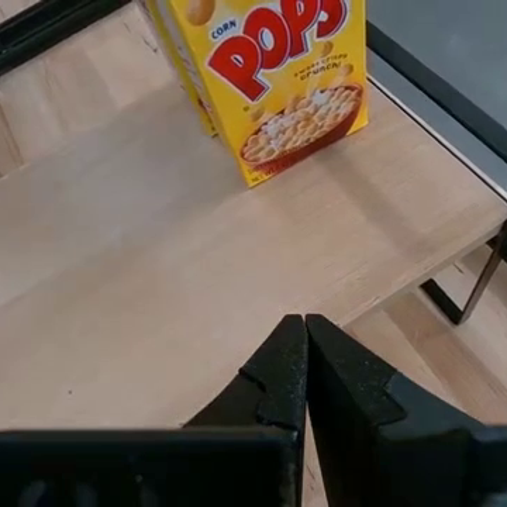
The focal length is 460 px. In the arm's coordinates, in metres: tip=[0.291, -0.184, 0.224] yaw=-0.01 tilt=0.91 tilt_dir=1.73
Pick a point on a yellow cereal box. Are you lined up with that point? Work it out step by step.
Yellow cereal box: pixel (266, 55)
Where the gripper would land, going straight down: (333, 409)
Gap right in the picture: about -0.012 m
Gap up in the picture: about 0.121 m
Picture right, in the arm's axes = (cos(yaw), sin(yaw)) = (cos(-0.01), sin(-0.01)) = (1.000, -0.010)
Picture up, in the arm's axes = (-sin(yaw), cos(yaw)) = (0.010, 1.000)
Move = gap right * picture right + gap up * picture up = -0.012 * (1.000, -0.010) + 0.121 * (0.010, 1.000) = (-0.011, 0.121) m
Target = tip + move = (0.291, -0.184) + (-0.011, 0.121) = (0.280, -0.063) m
Length of the move = sqrt((-0.011)^2 + 0.121^2) = 0.121 m
Lined up (within 0.02 m)? 0.121 >= 0.02, so no
